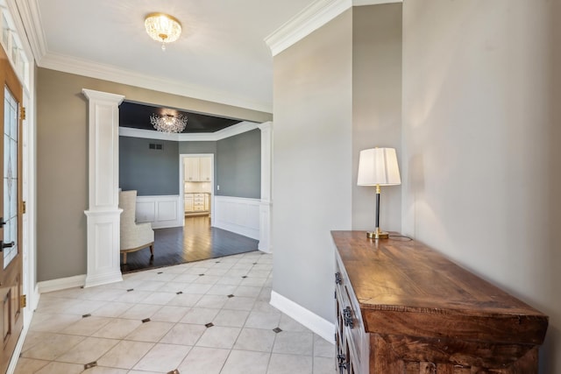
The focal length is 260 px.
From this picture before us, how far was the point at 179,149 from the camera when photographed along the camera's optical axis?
25.5 ft

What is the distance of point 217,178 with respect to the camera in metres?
7.52

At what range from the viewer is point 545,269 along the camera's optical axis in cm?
76

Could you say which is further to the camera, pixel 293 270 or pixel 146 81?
pixel 146 81

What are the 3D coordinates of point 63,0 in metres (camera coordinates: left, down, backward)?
(1.82, -1.56, -2.17)

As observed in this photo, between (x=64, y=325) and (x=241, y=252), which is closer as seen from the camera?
(x=64, y=325)

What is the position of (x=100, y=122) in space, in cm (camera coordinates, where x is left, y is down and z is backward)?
(232, -84, -334)

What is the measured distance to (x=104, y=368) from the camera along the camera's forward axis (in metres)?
1.81

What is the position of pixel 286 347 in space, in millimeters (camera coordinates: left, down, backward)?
(-45, 1260, -2039)

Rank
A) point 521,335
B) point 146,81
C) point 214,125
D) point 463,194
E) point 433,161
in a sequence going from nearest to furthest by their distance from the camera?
point 521,335 → point 463,194 → point 433,161 → point 146,81 → point 214,125

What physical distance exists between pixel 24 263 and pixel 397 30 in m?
3.76

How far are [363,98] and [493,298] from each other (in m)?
1.56

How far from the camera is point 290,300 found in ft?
8.39

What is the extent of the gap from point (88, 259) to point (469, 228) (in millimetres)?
3953

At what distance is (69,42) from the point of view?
9.20 feet

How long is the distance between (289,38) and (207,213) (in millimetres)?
8646

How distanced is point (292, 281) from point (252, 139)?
4.23 m

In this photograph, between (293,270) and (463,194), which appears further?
(293,270)

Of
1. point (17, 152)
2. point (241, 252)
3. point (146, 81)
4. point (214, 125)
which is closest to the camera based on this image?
point (17, 152)

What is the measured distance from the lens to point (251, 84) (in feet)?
13.0

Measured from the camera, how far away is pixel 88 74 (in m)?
3.30

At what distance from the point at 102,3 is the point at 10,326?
2555 mm

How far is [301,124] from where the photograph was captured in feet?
8.00
